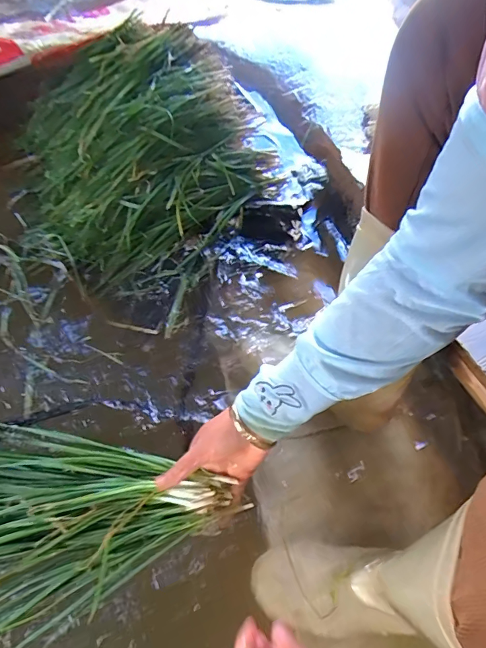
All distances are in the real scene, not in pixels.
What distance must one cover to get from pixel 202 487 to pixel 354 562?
0.188 m

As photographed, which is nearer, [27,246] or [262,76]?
[27,246]

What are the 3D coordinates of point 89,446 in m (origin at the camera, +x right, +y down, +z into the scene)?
(-0.193, 0.154, 0.508)

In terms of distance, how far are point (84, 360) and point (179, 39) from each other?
0.647 metres

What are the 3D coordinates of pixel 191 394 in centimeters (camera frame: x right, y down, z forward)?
(-7.0, 9.5, 54.9)

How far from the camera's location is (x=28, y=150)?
0.875 meters

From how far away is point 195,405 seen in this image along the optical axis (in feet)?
1.744

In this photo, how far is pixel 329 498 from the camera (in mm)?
528

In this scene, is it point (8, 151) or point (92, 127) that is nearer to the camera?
point (92, 127)

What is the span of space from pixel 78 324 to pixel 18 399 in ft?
0.453

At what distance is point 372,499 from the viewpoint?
0.531 m

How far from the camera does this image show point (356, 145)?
2.837 feet

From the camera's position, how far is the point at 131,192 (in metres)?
0.702

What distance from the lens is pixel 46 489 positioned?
480mm

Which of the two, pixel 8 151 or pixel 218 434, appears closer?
pixel 218 434

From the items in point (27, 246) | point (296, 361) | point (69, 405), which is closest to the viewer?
point (296, 361)

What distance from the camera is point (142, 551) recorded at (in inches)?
17.50

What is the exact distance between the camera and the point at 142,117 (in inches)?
27.85

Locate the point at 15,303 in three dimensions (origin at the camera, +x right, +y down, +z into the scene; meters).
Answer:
(-0.356, -0.032, 0.637)

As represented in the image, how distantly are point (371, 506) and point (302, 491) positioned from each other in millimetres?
91

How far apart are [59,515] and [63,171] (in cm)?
58.5

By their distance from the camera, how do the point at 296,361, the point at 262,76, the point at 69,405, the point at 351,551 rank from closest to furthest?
the point at 296,361 → the point at 351,551 → the point at 69,405 → the point at 262,76

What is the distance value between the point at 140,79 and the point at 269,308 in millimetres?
507
